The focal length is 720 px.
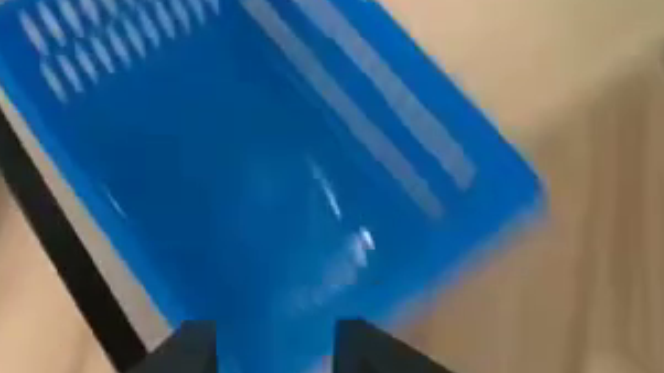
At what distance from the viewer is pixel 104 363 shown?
0.36 m

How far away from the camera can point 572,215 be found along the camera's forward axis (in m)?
0.45

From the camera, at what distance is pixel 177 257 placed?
0.34 meters

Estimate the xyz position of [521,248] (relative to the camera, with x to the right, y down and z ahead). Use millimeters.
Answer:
(108, 37, 434)

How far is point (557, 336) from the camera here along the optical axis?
0.41m

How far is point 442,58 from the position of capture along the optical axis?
18.89 inches

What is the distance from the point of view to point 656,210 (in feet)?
1.51

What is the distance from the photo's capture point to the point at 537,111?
18.71 inches

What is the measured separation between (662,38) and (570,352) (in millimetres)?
231

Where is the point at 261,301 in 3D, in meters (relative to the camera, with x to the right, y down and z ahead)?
(-0.035, 0.056, 0.344)

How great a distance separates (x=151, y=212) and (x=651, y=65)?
1.133 feet

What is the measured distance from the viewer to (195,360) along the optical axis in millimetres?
85

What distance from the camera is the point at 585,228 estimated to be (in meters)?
0.45

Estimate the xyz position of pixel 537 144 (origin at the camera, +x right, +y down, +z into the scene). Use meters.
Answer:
(0.123, -0.025, 0.465)
